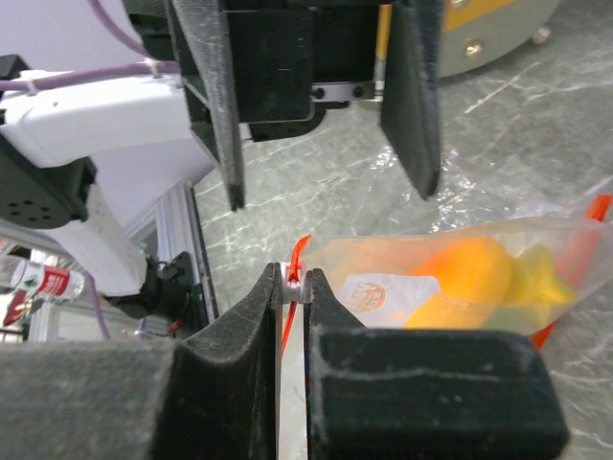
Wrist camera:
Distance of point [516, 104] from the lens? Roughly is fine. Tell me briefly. About 19 inches.
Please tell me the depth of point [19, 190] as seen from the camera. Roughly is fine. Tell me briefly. I'd estimate 12 inches.
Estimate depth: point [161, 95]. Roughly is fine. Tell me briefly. Close to 11 inches.
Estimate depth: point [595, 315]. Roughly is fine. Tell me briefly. The camera is 14 inches from point [595, 315].
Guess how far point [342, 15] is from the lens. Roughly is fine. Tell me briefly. Somewhere near 7 inches.
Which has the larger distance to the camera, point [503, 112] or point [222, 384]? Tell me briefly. Farther: point [503, 112]
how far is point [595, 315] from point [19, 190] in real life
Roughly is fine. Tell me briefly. Roughly 21 inches in a straight line.
